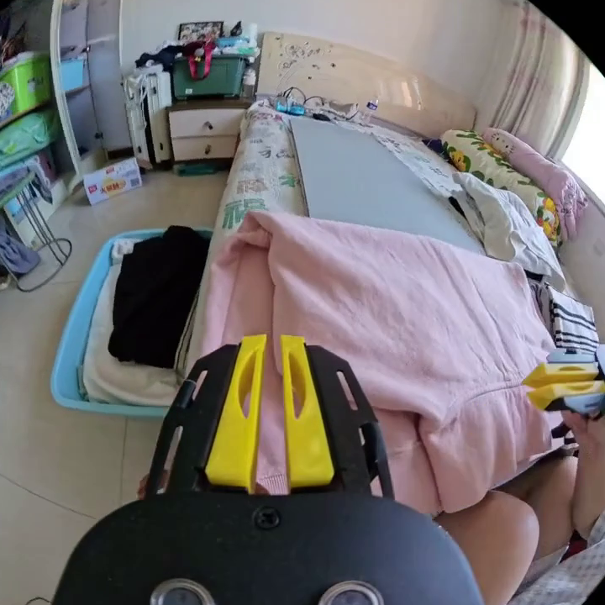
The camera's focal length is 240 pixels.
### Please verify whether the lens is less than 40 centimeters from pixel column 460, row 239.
no

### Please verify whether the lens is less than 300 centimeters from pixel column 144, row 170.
yes

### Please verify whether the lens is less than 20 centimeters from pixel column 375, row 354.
no

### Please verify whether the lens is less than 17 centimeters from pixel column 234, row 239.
no

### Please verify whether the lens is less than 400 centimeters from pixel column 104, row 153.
yes

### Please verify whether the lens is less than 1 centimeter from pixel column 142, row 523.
no

